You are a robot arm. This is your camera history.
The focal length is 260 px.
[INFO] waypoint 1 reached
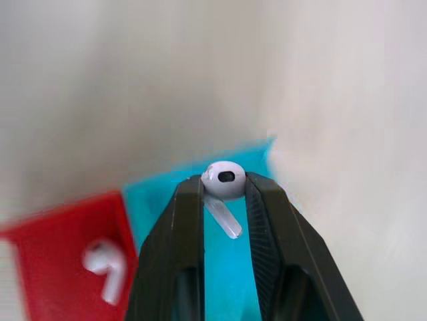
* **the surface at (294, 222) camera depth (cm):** 6.6
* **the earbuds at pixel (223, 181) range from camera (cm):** 9.7
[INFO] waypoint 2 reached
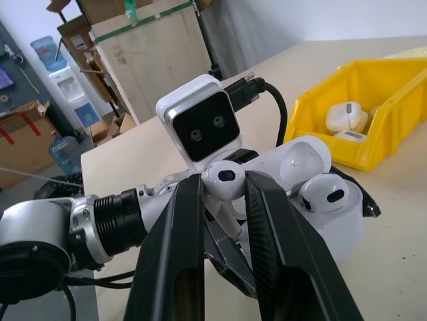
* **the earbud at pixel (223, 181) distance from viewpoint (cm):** 9.9
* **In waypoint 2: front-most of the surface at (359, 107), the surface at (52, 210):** surface at (52, 210)
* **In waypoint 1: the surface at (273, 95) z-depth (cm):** 16.1
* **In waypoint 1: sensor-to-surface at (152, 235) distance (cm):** 6.6
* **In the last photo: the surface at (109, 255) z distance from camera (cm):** 23.6
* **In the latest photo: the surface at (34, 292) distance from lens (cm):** 21.4
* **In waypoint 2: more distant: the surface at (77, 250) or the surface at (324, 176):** surface at (77, 250)
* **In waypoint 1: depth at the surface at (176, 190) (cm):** 8.1
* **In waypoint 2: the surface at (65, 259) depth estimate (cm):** 21.7
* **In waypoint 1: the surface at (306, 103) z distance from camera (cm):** 16.0
